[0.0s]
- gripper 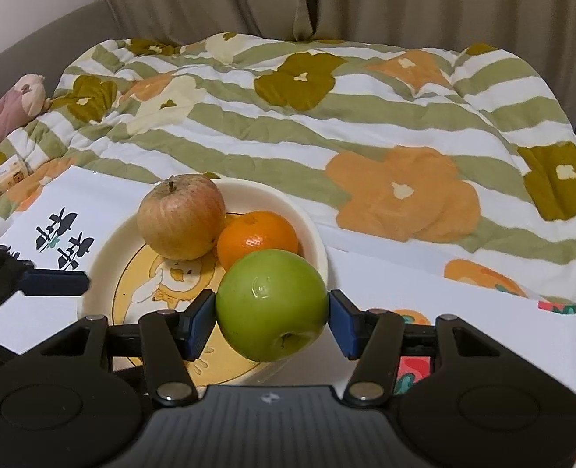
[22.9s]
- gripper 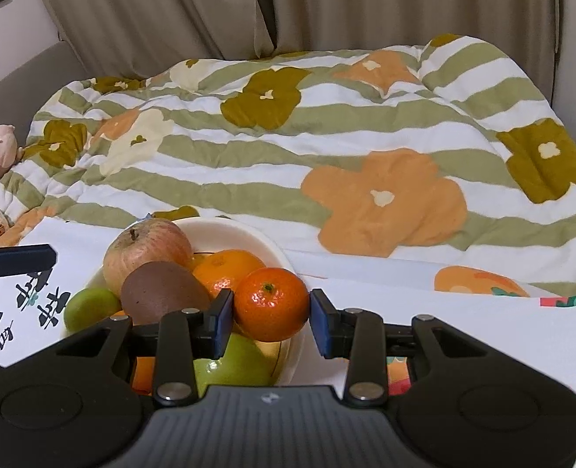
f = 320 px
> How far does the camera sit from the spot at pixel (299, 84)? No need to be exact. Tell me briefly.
It's about 74 cm away.
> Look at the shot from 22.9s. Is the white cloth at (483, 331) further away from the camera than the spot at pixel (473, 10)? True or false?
false
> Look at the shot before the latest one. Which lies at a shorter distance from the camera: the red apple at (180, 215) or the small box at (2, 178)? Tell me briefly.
the red apple
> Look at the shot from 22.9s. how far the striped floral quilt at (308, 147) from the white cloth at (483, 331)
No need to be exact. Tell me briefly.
They're about 54 cm apart.
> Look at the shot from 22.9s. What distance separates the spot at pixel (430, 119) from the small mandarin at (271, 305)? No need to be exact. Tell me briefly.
Somewhere around 59 cm.
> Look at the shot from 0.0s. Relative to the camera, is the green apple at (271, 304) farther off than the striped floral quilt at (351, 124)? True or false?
false
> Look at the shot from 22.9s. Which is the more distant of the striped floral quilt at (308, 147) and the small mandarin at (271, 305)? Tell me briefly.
The striped floral quilt, by depth.
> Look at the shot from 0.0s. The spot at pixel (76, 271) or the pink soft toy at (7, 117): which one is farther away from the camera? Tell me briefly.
The pink soft toy at (7, 117) is farther.
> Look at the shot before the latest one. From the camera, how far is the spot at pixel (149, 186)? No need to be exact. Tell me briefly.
Around 38 cm.
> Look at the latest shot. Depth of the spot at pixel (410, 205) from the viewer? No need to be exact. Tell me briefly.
Estimated at 50 cm.
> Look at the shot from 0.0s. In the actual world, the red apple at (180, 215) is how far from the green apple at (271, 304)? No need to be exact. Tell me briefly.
It's about 14 cm.
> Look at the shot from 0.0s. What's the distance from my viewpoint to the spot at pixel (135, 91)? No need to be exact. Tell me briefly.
96 cm from the camera.
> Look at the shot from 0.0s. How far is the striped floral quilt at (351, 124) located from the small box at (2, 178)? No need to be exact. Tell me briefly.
Somewhere around 100 cm.
